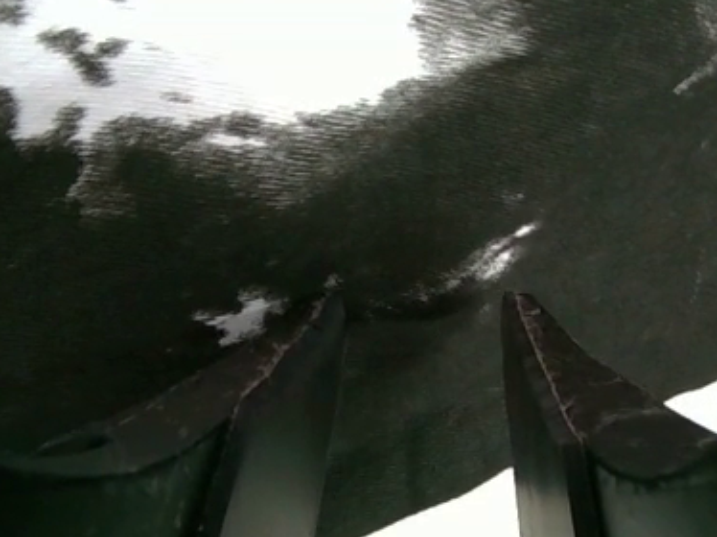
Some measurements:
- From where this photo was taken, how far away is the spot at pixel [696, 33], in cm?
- 13.8 centimetres.
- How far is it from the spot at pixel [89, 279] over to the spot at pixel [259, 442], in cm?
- Close to 4.6 centimetres.
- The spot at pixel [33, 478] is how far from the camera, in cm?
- The camera is 4.8 centimetres from the spot at pixel [33, 478].
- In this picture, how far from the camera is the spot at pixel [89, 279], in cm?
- 12.6 centimetres, roughly.
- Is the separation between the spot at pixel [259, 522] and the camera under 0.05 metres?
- No
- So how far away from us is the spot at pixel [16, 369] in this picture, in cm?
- 13.2 centimetres, roughly.
